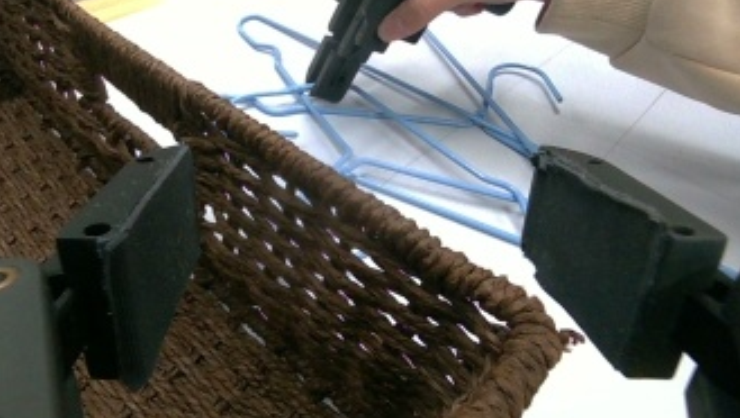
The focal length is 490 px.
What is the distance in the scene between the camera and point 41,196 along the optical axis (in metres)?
0.27

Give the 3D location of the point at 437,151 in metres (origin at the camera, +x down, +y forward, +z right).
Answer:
(-0.040, 0.348, 0.046)

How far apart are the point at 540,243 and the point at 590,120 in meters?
0.32

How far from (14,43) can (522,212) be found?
1.078 ft

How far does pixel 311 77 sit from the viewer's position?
0.36 metres

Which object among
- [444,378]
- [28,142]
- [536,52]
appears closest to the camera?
[444,378]

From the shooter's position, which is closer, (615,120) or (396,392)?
(396,392)

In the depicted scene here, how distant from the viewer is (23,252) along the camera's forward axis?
0.787 feet

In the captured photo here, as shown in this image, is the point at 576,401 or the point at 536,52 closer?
the point at 576,401

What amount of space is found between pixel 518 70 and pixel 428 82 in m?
0.09

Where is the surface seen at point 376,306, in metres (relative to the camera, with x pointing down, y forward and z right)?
(0.031, 0.156, 0.002)

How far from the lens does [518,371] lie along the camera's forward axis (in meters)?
0.11

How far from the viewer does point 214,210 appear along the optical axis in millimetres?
200

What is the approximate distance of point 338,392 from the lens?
0.21 meters

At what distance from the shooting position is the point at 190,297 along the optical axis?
237mm

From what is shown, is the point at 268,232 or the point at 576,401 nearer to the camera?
the point at 268,232

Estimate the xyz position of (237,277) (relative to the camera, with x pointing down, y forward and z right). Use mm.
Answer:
(30, 212, -59)

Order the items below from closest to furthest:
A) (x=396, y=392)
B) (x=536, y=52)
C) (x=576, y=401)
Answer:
(x=396, y=392) → (x=576, y=401) → (x=536, y=52)

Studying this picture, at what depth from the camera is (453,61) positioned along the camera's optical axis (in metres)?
0.43

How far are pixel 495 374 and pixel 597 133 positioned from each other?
32.8cm

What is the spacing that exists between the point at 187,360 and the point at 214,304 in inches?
1.23

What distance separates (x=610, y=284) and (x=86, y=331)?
0.09m

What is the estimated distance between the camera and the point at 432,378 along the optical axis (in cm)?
15.0
